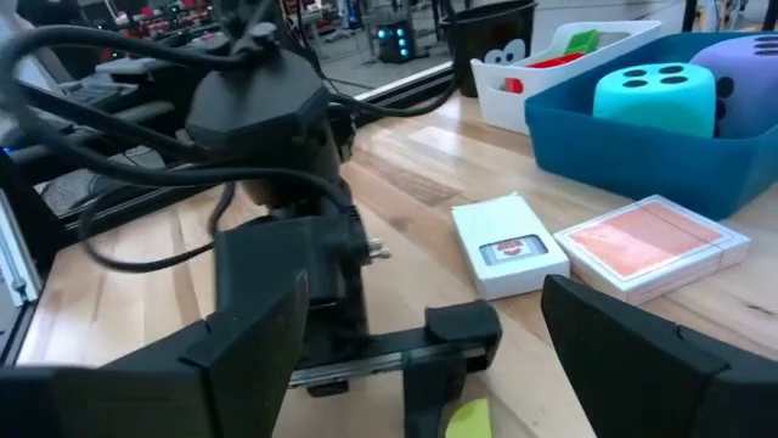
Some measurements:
If an object sitting exactly at the photo's centre swapped places with the white card pack at <514, 253>, which way would the white card pack at <514, 253> move, right or left? Left
Scrolling through this picture from its upper end, which of the white card pack at <514, 253> or the cyan die at <654, 95> do you come across first? The cyan die
Would taping a card over the right half of the image leave the white card pack at <514, 253> mostly uncovered? No
Which half of the photo could be discarded by mistake without losing the cyan die at <654, 95>, right or left? Left
